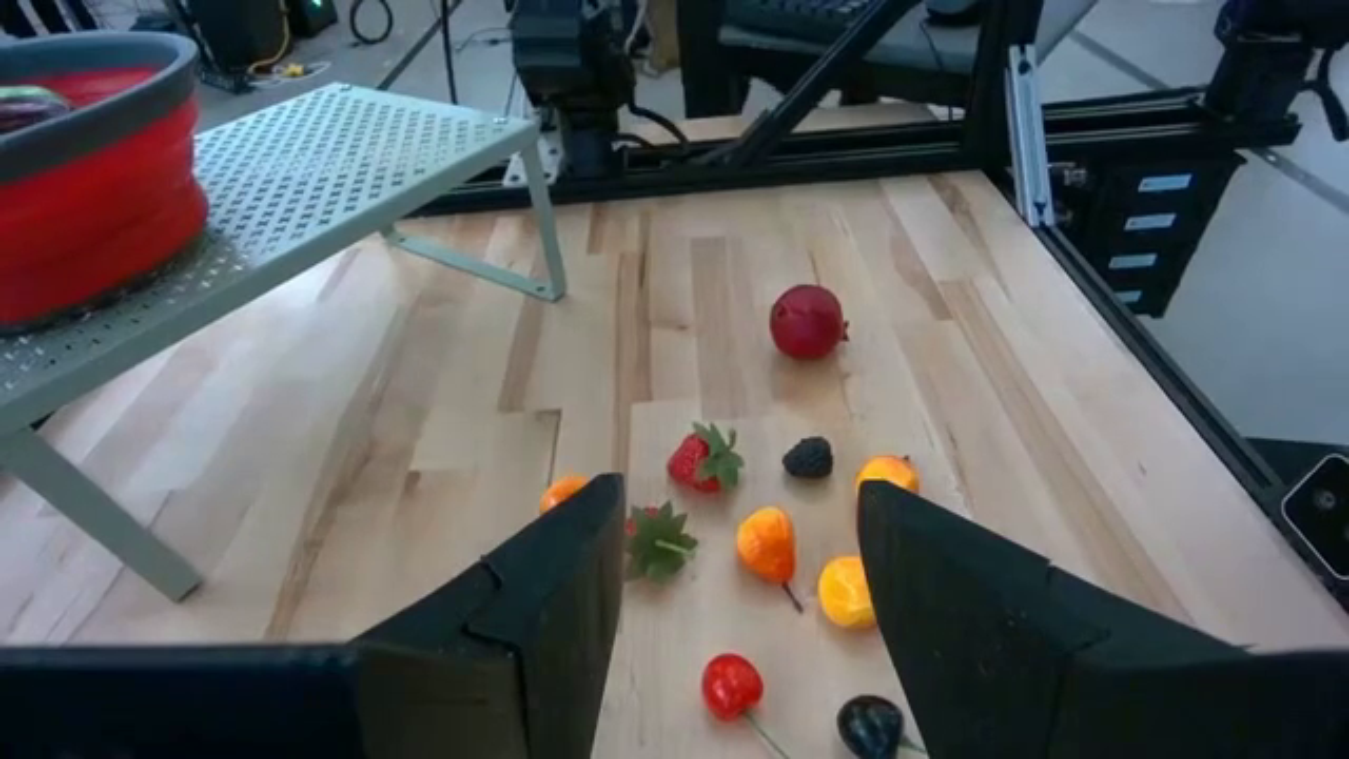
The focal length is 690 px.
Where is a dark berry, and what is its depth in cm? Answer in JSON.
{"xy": [808, 462], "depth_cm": 36.4}
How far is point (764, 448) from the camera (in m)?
0.393
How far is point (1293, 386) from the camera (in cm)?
110.8
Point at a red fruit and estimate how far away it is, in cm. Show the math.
Location: (808, 325)
Edge pixels: (795, 287), (818, 357)
Size in the image = √((818 − 795)² + (357 − 287)²) = 74 px
Actual size ≈ 4.6 cm
Distance = focal length × actual size / size in the image = 690 × 4.6 / 74 = 42.9 cm
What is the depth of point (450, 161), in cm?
39.7
